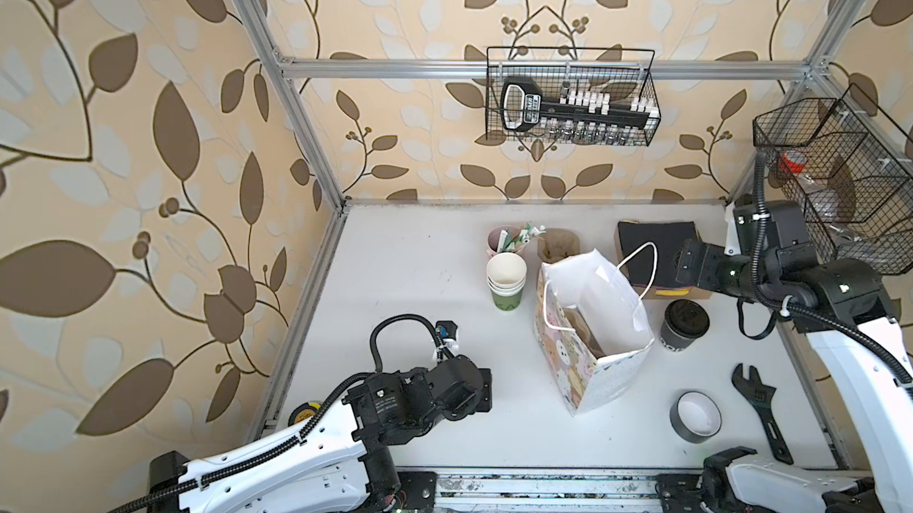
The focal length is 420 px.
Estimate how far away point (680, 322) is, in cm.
84.6
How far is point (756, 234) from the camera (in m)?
0.486
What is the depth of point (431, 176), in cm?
119.3
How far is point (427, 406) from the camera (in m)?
0.541
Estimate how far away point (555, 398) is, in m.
0.873
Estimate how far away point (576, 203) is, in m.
1.268
